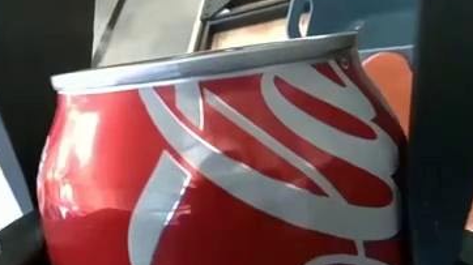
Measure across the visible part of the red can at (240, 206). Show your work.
Real span: about 5.5 cm
Edge pixels: (43, 217), (399, 198)
Span in the image = sqrt((399 - 43)^2 + (217 - 198)^2) = 357 px
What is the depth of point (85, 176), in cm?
6.3
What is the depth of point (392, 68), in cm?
36.2
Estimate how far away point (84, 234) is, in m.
0.062
